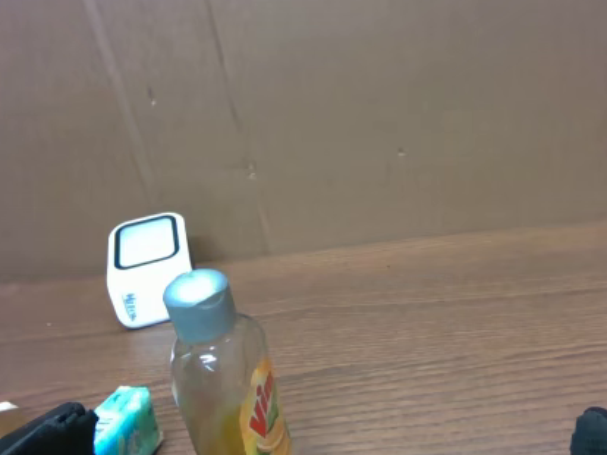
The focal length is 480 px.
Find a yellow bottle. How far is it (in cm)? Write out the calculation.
Position in the image: (225, 391)
Edges: (182, 414), (277, 386)
Size in pixels = √((277 - 182)² + (414 - 386)²) = 99 px
True size ≈ 4.9 cm
Depth = focal length × true size / size in pixels = 480 × 4.9 / 99 = 23.8 cm
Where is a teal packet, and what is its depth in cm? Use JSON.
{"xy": [126, 439], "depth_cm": 32.0}
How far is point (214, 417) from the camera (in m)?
0.23
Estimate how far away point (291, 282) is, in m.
0.58
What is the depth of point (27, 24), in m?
0.55
